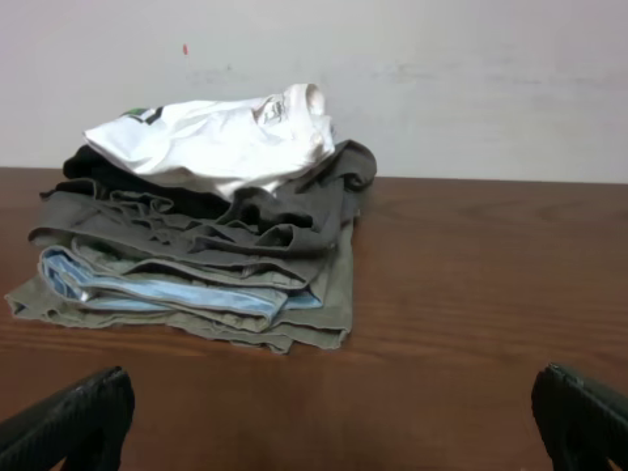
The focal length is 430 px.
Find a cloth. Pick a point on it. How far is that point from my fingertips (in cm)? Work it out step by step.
Where the fingertips would meet: pixel (331, 386), depth ≈ 9.5 cm
Cloth: pixel (217, 148), depth ≈ 36.7 cm
Ahead = object depth − fingertip depth = 36.7 − 9.5 = 27.2 cm
Right of the fingertips ≈ -10.1 cm
Down from the fingertips ≈ -11.0 cm
Total distance = √(ahead² + right² + down²) = √(27.2² + (-10.1)² + (-11.0)²) = 31.0 cm
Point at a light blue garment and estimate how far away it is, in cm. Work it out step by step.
Pixel: (106, 293)
Opposite edges: (41, 271), (275, 314)
Size in pixels = √((275 − 41)² + (314 − 271)²) = 238 px
Real size ≈ 18.1 cm
Depth = focal length × real size ÷ size in pixels = 430 × 18.1 ÷ 238 = 32.7 cm
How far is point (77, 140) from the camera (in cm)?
59.5
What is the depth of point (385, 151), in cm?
60.3
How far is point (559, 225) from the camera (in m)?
0.506
